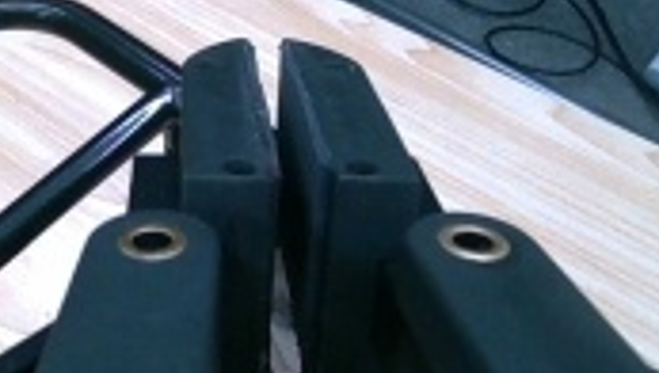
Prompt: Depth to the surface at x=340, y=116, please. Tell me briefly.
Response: About 3.5 inches from the camera.

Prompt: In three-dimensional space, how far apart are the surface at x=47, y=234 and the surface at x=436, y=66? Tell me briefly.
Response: Estimated: 8.2 inches.

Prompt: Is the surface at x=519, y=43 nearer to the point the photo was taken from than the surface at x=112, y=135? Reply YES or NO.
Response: NO

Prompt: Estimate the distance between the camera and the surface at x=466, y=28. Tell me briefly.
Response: That's 55.9 inches.

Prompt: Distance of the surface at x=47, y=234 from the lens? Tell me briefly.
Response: Roughly 13.4 inches from the viewpoint.

